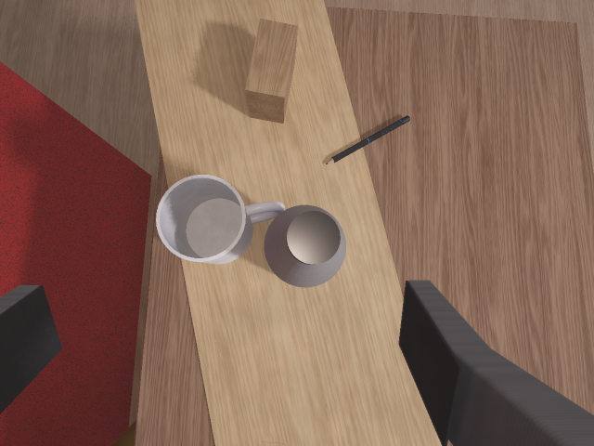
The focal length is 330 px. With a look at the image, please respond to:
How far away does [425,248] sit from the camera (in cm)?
38.4

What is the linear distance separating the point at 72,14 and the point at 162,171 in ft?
4.715

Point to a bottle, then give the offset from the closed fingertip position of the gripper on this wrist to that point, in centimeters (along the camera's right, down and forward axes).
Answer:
(305, 244), offset (2.4, -1.4, 9.1)

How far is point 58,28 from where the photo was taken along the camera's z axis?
51.89 inches

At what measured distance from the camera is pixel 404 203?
0.391 meters

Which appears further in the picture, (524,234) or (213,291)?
(524,234)

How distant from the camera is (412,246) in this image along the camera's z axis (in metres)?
0.383

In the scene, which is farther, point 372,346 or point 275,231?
point 372,346

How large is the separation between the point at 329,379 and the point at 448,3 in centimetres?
167.4

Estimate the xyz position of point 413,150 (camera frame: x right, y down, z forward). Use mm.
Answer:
(141, -88, 401)

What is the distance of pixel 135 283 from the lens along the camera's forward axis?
3.753 feet

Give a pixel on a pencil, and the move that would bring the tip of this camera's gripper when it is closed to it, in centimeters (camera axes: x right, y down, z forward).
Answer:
(368,139), offset (10.4, -12.4, 29.8)

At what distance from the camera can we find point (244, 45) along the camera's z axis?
0.406 metres

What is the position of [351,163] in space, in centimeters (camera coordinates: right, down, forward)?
(6.4, -7.1, 39.2)

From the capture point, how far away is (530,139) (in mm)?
411

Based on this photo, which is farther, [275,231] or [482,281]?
[482,281]

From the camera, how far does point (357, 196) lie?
386 millimetres

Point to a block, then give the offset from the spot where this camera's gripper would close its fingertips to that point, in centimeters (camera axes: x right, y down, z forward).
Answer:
(271, 71), offset (-0.7, -18.1, 24.6)

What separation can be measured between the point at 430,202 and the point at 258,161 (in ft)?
0.684

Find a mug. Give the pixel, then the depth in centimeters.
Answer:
[209,219], 36.9 centimeters

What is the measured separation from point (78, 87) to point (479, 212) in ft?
4.864
